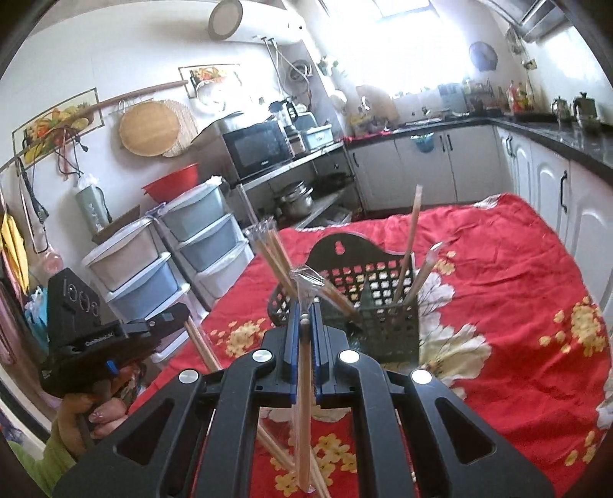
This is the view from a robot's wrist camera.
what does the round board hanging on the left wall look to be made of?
Light-coloured wood.
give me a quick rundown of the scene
It's a kitchen with a table under a red floral cloth, where a dark basket holds some long wooden sticks or utensils. A black gripper in front has a wooden stick between its jaws, and a hand is visible at the lower left. Behind are a microwave, stacked plastic drawers, white cabinets and a dark countertop.
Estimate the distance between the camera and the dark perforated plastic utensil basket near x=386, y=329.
~0.24 m
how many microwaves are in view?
There is one microwave.
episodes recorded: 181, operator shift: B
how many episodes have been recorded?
181 episodes have been recorded.
